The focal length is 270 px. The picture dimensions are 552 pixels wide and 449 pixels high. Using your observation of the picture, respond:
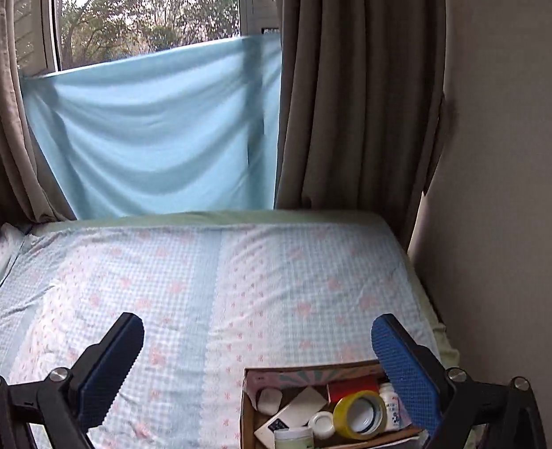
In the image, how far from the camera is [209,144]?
1.057m

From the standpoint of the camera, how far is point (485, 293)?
58.4cm

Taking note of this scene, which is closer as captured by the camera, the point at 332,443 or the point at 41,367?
the point at 332,443

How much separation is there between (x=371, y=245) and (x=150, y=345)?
0.705 metres

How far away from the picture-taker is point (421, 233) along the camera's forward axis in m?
0.968

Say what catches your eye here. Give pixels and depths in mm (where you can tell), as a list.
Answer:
- light blue cloth (152,135): 1005 mm
- pale green jar (293,441): 350 mm
- small cardboard box (247,433): 363 mm
- white flat box (295,410): 440 mm
- white bottle (390,410): 396 mm
- wall (521,202)

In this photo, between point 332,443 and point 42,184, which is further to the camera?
point 42,184

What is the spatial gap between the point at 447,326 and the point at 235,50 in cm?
122.3

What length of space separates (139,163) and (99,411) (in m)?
1.192

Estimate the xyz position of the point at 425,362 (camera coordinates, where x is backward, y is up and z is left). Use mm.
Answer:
(-74, -46, -52)

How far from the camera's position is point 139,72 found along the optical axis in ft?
2.776

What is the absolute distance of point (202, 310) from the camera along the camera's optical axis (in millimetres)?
651

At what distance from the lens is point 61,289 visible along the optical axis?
2.167 ft

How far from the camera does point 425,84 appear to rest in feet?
2.310

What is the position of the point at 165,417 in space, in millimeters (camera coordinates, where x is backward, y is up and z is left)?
(-423, -396, 223)

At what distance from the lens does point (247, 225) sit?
0.910 metres

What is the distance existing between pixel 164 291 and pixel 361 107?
32.43 inches

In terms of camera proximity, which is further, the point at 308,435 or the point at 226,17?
the point at 226,17
